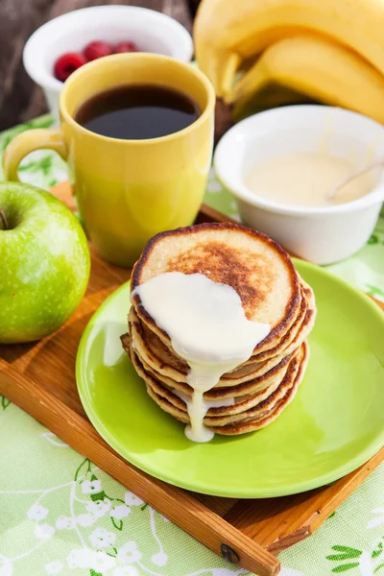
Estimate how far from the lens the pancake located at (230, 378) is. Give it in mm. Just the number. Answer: 538
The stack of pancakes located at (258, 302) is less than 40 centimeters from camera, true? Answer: no
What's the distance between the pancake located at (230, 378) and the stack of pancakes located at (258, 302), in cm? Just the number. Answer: 4.3
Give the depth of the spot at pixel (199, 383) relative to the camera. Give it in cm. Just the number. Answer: 53.4
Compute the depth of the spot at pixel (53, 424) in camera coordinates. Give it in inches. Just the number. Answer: 22.8
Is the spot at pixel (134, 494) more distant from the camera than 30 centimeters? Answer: yes
